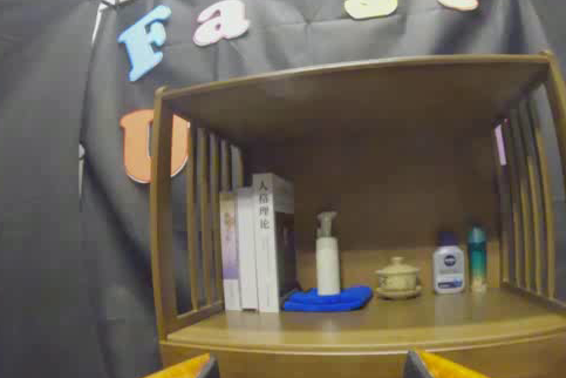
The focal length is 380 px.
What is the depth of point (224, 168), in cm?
69.2
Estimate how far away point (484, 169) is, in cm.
73.5
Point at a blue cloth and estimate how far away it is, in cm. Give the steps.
Position in the image: (353, 298)
Edge pixels: (283, 303), (370, 297)
Apparent span = sqrt((370 - 283)**2 + (303 - 297)**2) = 87 px
Actual span ~ 15.2 cm
Depth = focal length * actual span / apparent span = 380 * 15.2 / 87 = 66.4 cm
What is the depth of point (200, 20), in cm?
131.4
